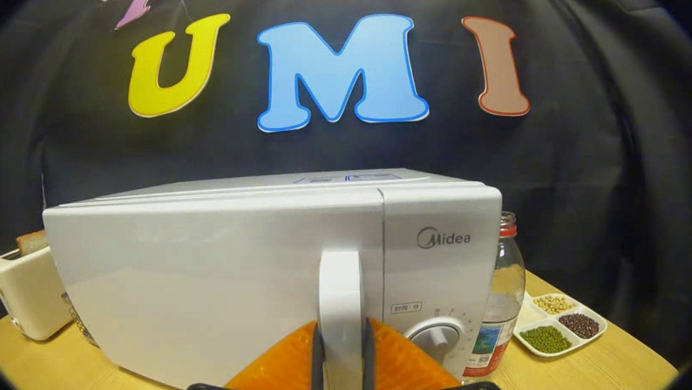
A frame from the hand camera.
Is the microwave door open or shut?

The microwave door is shut.

Answer this for the image: the spot at 209,375 closer to the camera than the spot at 557,104?

Yes

What distance separates the spot at 401,78 from the camera? Round it.

49 centimeters

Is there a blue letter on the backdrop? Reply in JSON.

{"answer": "yes"}

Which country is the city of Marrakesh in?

Morocco

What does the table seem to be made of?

The table seems to be made of light-coloured wood.

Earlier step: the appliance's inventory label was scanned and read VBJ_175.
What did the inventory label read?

VBJ_175

What's the extra depth of the spot at 123,142 beyond the white boxy microwave at 233,279? Round it.

38 centimeters

